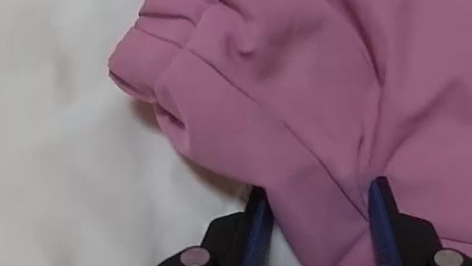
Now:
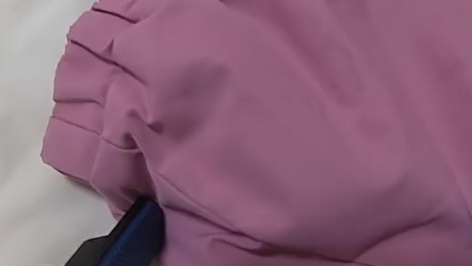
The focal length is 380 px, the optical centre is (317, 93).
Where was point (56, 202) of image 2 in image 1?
[121, 133]
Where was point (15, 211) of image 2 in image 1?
[78, 136]
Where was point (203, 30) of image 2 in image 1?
[286, 9]
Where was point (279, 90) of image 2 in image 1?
[343, 69]
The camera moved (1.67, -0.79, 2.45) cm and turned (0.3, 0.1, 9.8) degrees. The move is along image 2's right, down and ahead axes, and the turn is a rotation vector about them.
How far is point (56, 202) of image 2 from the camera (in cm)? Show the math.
Same point in image 1: (121, 133)
Lens distortion: too large to triangulate
Depth by eye ≈ 9.4 cm
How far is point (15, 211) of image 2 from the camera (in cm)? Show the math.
Same point in image 1: (78, 136)
Lens distortion: too large to triangulate
Depth by eye ≈ 8.7 cm
